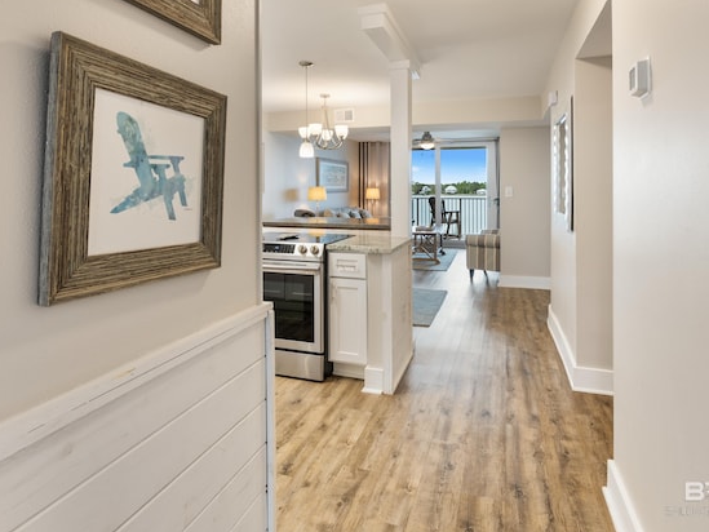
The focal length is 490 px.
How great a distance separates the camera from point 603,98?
292cm

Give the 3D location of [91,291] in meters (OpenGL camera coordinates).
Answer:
(-0.44, -0.04, -0.82)

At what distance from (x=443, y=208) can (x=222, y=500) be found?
400 inches

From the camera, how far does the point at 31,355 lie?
742 mm

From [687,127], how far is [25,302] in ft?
4.66

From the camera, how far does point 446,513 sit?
184 centimetres

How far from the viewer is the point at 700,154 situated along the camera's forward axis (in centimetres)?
109

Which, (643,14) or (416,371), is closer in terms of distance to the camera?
(643,14)

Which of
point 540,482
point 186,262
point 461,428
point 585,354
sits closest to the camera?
point 186,262

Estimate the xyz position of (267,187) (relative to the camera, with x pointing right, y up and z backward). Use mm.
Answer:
(-1285, 1162, -7220)

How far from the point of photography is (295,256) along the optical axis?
3.13m

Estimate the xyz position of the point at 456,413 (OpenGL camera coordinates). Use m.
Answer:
(0.57, -0.82, -2.69)

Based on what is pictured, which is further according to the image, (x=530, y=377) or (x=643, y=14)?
(x=530, y=377)

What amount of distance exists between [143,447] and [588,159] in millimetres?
2893

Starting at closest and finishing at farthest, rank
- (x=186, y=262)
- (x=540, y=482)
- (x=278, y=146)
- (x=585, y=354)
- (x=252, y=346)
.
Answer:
(x=186, y=262) < (x=252, y=346) < (x=540, y=482) < (x=585, y=354) < (x=278, y=146)

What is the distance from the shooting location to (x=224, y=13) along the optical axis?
3.92 ft

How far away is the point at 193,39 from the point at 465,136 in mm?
8932

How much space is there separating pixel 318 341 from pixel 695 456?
2260 mm

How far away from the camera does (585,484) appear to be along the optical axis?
200 centimetres

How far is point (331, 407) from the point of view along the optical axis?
281 centimetres

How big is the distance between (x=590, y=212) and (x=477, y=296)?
301 cm

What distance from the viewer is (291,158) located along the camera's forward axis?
26.2ft

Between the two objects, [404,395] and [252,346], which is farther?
[404,395]
